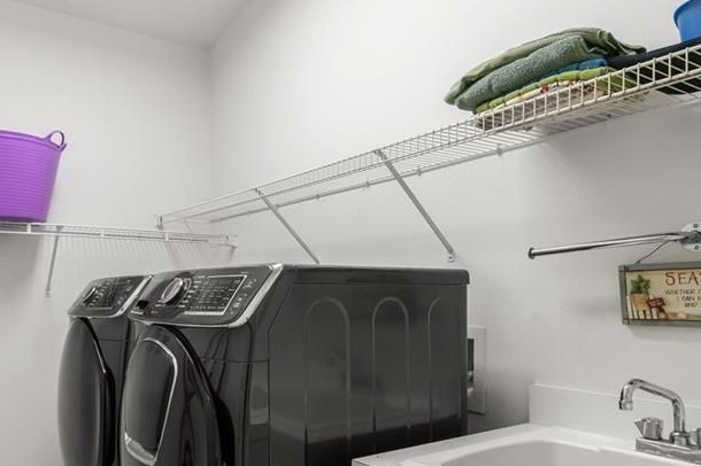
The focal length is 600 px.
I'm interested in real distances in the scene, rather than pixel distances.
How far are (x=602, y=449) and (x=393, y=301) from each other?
57cm

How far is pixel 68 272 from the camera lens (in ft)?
9.24

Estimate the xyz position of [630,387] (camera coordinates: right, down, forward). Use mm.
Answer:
(564, 318, 1272)

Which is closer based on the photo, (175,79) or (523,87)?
(523,87)

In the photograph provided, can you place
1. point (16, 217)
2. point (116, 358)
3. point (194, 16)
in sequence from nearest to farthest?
point (116, 358) → point (16, 217) → point (194, 16)

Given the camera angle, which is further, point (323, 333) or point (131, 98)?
point (131, 98)

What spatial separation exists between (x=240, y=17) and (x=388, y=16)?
1.20 m

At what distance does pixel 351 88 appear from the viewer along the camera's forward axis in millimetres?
2390

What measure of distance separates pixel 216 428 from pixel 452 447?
0.54 meters

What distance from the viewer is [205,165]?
3.38m

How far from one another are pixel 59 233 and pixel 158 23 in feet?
4.10

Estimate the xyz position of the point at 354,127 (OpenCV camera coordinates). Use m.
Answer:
(0.01, -0.40, 2.36)

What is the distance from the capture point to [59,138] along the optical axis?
287 centimetres

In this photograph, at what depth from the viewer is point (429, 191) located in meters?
2.05

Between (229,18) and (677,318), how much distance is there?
2.59 m

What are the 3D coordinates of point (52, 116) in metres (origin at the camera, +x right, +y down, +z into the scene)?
(-1.45, -0.56, 2.85)

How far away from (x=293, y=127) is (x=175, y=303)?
4.75 ft

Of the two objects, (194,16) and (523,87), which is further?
(194,16)

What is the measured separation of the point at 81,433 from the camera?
1.77 meters

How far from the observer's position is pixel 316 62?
2.59 meters

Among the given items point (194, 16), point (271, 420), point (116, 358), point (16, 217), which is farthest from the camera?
point (194, 16)

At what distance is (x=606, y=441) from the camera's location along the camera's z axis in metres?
1.44

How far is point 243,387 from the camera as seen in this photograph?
1.17 metres
